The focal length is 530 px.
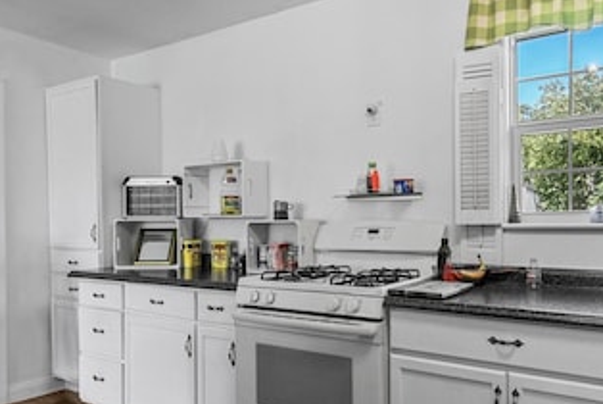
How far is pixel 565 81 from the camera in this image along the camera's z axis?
2423mm

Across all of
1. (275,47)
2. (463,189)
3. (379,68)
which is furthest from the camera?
(275,47)

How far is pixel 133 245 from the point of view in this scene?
13.3 feet

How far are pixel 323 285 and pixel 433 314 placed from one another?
21.1 inches

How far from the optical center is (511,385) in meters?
1.79

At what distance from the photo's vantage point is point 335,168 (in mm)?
3238

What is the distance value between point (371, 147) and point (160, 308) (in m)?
1.53

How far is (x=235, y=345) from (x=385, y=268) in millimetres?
864

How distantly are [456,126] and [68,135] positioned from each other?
289cm

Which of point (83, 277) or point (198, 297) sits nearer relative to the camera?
point (198, 297)

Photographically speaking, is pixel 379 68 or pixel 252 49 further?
pixel 252 49

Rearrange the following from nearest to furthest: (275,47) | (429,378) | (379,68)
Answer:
(429,378) < (379,68) < (275,47)

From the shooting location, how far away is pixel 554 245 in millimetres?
2322

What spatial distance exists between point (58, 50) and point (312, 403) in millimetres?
3461

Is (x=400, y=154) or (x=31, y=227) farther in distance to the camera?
(x=31, y=227)

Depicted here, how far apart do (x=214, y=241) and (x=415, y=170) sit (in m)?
1.60

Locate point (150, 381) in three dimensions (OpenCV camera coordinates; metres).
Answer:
(-0.85, 1.05, 3.24)

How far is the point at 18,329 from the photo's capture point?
4.09m

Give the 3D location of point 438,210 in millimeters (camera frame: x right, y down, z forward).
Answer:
(744, 48, 2753)

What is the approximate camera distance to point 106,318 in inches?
139

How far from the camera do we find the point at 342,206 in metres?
3.19

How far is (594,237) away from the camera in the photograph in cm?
221

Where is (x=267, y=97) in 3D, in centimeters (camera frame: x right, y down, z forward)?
(-19, -69, 363)
